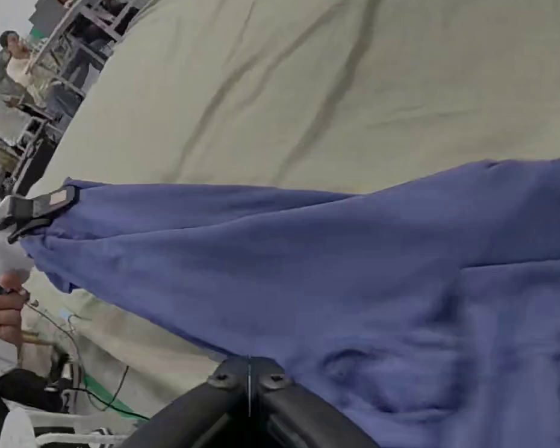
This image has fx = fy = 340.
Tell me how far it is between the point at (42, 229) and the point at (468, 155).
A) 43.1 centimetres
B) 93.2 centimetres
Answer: A
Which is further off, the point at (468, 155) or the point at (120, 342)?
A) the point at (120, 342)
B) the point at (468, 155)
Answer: A
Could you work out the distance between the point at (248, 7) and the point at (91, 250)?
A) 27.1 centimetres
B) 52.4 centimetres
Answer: B
